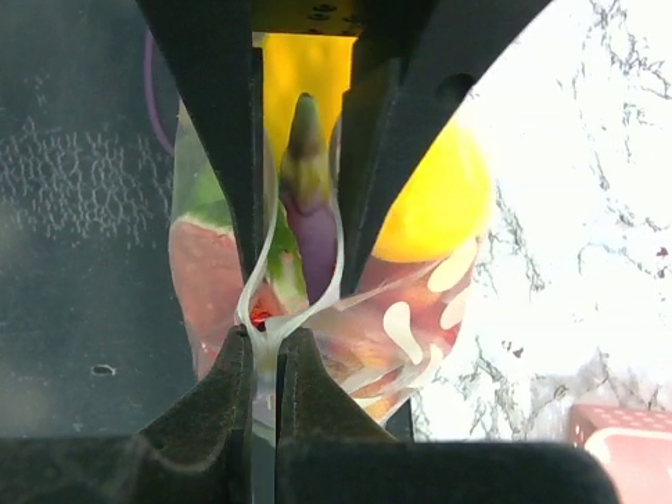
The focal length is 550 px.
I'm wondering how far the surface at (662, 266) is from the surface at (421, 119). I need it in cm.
Around 40.5 cm
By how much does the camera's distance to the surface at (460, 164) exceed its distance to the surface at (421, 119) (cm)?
Around 7.5 cm
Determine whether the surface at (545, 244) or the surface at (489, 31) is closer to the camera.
The surface at (489, 31)
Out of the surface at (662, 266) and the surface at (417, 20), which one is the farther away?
The surface at (662, 266)
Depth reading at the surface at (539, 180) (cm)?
Around 45.5 cm
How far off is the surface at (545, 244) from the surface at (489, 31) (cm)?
Around 38.6 cm
